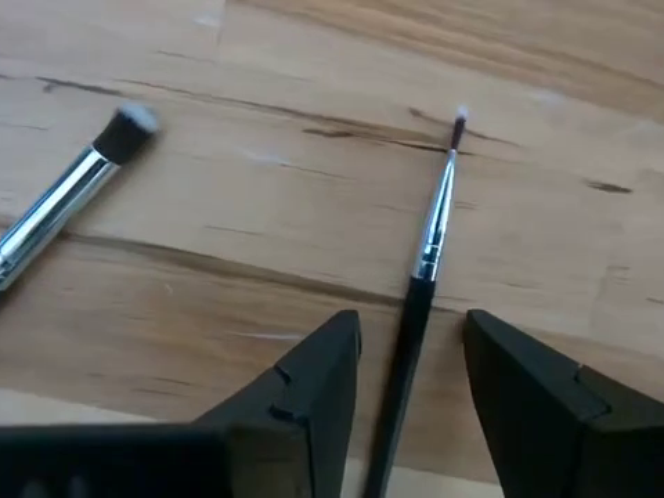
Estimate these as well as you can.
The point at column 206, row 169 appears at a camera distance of 104mm.
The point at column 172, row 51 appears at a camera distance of 101mm.
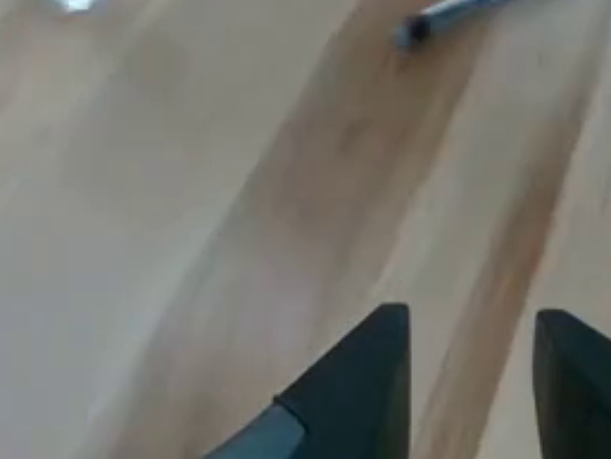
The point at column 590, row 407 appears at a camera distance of 80mm.
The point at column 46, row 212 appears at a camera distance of 188mm.
